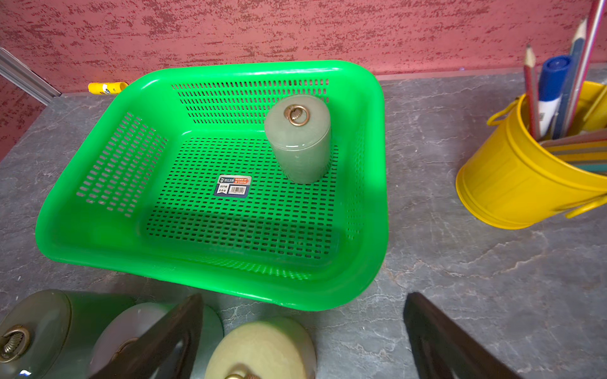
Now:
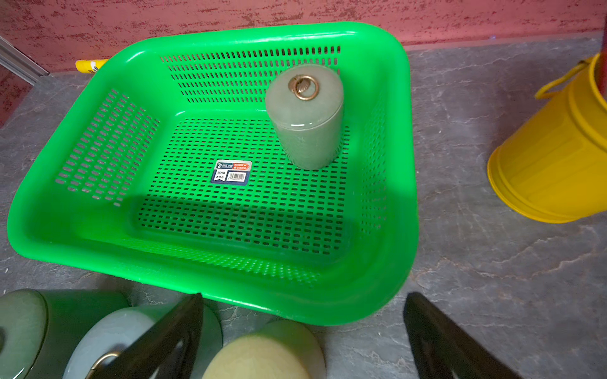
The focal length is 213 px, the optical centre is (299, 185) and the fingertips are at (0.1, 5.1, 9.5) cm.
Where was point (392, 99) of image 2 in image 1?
[369, 126]
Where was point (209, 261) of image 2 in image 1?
[215, 263]
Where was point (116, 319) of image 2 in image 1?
[132, 313]
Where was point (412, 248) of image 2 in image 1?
[382, 248]
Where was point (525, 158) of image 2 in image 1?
[481, 174]
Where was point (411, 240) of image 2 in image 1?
[383, 242]
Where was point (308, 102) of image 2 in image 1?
[301, 127]
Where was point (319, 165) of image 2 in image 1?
[311, 179]
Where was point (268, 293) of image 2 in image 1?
[266, 286]
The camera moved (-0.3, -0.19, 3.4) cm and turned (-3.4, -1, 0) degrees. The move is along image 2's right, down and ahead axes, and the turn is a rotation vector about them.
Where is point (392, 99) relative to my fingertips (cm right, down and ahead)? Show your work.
Same point in image 1: (369, 126)
Lens distortion: small
Without the rotation = (369, 126) rotated by (3.4, 1, 0) degrees = (374, 112)
Shift in x = 374 − 392 = -18 px
Pixels from centre = 374 − 299 = 75 px
Depth = (focal length × move right − pixels from centre × move ahead) / shift = (213 × (-0.3) − 75 × 3.4) / (-18) = (-63.9 − 255) / (-18) = -318.9 / (-18) = 17.7 cm
Right of the camera ≈ 7.7 cm
Down from the camera ≈ -6.7 cm
From the fingertips = (right, down, depth) − fingertips = (7.7, -6.7, 17.7) − (0.1, 5.1, 9.5) = (7.6, -11.8, 8.2) cm
If I closed now, would that point be between the fingertips? no
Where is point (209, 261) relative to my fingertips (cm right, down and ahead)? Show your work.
Same point in image 1: (215, 263)
Lens distortion: small
Without the rotation = (215, 263) rotated by (3.4, 1, 0) degrees = (221, 248)
Shift in y = 248 − 261 = -13 px
Pixels from centre = 248 − 185 = 63 px
Depth = (focal length × move down − pixels from centre × move ahead) / shift = (213 × (-0.19) − 63 × 3.4) / (-13) = (-40.47 − 214.2) / (-13) = -254.67 / (-13) = 19.6 cm
Right of the camera ≈ -8.2 cm
Down from the camera ≈ 6.5 cm
From the fingertips = (right, down, depth) − fingertips = (-8.2, 6.5, 19.6) − (0.1, 5.1, 9.5) = (-8.3, 1.4, 10.1) cm
If I closed now, would that point be between the fingertips? no
